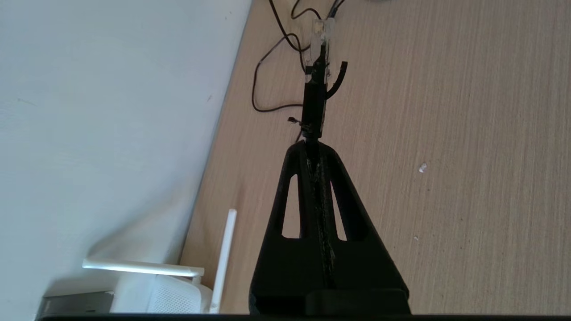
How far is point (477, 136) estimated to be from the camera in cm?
30.9

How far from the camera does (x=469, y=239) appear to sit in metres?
0.29

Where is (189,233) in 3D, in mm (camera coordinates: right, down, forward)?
(-174, 124, 501)

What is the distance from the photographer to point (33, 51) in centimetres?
34.1

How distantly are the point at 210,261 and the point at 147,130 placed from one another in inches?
9.01

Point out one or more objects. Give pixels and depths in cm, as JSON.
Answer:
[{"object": "white router", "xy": [171, 294], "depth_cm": 44.2}]

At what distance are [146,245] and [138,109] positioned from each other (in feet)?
0.71

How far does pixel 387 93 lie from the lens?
0.38m

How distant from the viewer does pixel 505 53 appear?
0.32 metres

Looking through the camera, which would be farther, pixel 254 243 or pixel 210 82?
pixel 210 82

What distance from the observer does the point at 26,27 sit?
335 mm

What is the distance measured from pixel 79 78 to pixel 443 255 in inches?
19.30

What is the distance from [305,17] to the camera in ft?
1.64

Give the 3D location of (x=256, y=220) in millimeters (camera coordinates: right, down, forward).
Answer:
(-50, 86, 435)

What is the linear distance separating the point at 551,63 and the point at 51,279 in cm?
62.6

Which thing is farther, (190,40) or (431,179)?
(190,40)

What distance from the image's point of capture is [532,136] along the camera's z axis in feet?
0.93

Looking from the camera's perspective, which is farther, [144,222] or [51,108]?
[144,222]
